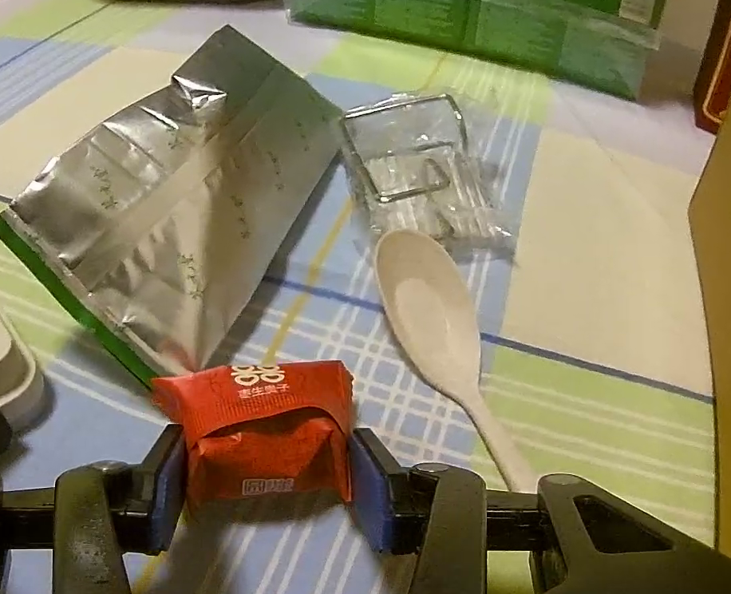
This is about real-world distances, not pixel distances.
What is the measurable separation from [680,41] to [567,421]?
48.8 cm

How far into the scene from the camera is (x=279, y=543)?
0.152 metres

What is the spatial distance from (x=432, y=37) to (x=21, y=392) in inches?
13.45

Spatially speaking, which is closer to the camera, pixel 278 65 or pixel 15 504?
pixel 15 504

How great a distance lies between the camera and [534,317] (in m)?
0.222

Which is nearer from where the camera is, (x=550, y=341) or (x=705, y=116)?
(x=550, y=341)

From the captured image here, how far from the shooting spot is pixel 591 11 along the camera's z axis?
33.6 centimetres

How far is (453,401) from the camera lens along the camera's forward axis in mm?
194

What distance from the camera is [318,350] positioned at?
203mm

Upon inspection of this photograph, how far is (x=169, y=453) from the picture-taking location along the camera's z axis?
112mm

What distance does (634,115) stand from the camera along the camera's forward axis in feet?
1.175

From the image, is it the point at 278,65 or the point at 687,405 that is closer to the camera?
the point at 687,405

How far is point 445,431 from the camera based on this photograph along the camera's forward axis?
18.5 centimetres

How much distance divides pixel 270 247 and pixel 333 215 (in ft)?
0.151

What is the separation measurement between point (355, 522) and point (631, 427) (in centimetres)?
10.2

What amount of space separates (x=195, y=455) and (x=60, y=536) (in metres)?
0.055

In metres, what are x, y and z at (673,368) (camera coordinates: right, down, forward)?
(0.121, 0.027, 0.211)

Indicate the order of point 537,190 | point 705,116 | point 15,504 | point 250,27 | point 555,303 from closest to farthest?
1. point 15,504
2. point 555,303
3. point 537,190
4. point 705,116
5. point 250,27

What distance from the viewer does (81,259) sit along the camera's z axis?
166mm

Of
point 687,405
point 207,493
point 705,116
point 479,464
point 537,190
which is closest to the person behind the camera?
point 207,493

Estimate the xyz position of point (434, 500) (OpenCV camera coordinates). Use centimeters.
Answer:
(1.1, 3.0, 8.6)

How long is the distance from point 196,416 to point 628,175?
0.271 meters

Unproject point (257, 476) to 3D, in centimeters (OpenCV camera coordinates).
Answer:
(-2.3, 4.0, 12.7)
